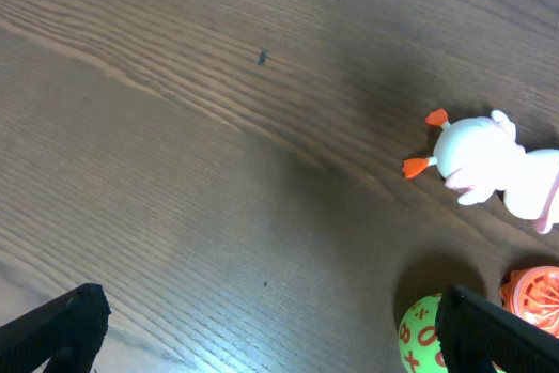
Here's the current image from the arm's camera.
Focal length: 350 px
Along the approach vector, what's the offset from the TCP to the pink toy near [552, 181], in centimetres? Around 13.3 cm to go.
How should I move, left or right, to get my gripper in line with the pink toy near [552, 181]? Right for the pink toy near [552, 181].
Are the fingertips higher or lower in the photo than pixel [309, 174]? In the photo, the fingertips appear lower than pixel [309, 174].
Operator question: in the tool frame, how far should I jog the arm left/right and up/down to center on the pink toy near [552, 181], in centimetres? It's 19.0 cm to the right and 2.8 cm down in the gripper's frame.
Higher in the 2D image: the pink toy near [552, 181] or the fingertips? The pink toy near [552, 181] is higher in the 2D image.
